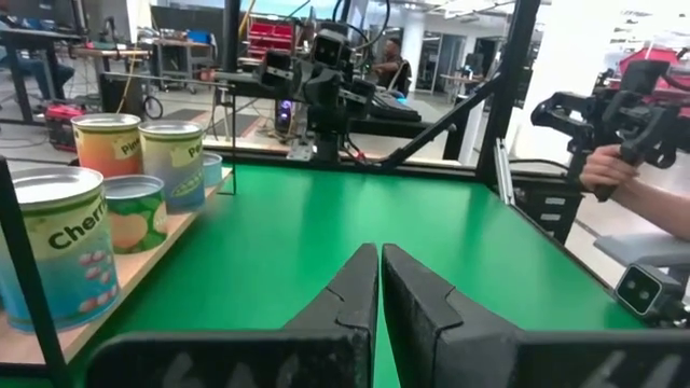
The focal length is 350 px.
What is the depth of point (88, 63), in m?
4.186
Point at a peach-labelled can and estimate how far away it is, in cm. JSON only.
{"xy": [106, 130], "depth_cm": 37.9}
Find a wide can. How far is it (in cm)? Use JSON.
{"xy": [170, 138], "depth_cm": 37.6}
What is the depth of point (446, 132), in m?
0.787
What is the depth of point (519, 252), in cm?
50.3
